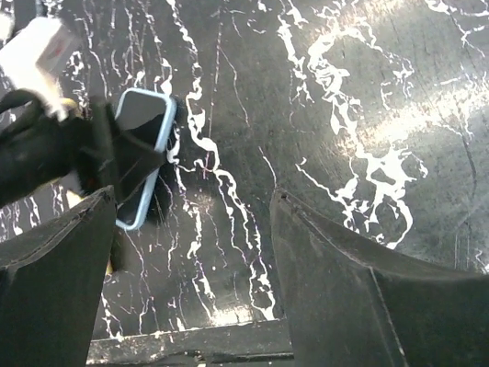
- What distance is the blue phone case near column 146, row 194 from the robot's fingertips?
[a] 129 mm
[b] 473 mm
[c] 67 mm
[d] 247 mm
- d
